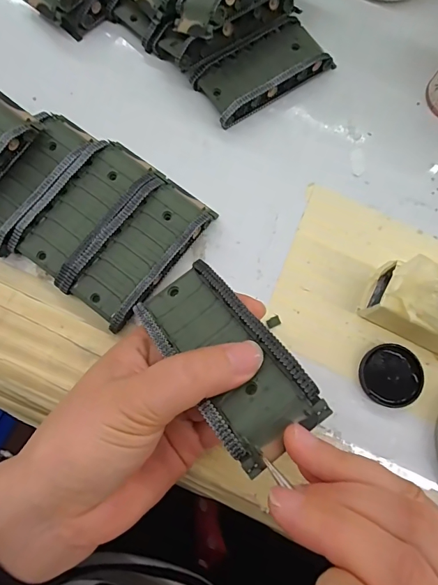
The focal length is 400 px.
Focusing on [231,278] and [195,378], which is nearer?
[195,378]

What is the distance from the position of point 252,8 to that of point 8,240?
0.696 feet

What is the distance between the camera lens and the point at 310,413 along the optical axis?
0.164 meters

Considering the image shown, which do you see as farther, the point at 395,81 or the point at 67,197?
the point at 395,81

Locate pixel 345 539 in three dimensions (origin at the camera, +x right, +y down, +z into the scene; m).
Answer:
(0.038, 0.075, 0.122)

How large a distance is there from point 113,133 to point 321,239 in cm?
16.0

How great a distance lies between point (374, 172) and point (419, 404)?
0.500 ft

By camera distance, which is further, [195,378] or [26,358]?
[26,358]

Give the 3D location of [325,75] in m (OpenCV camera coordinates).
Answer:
(0.077, -0.157, 0.294)

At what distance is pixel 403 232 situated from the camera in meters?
0.266

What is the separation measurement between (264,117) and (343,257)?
113 mm

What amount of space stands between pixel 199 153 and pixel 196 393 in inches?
7.14

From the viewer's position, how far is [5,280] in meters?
0.249

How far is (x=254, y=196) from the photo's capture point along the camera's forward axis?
269mm

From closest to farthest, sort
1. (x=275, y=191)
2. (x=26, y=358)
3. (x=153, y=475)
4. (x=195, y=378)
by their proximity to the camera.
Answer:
(x=195, y=378) → (x=153, y=475) → (x=26, y=358) → (x=275, y=191)

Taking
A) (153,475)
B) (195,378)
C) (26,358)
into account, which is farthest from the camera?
(26,358)

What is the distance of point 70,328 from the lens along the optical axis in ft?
0.782

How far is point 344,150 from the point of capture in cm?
27.8

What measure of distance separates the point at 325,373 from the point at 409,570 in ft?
0.433

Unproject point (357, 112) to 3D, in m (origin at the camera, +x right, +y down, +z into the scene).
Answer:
(0.098, -0.128, 0.288)

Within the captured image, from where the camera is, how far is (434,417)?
0.238m

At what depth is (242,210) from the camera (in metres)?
0.267
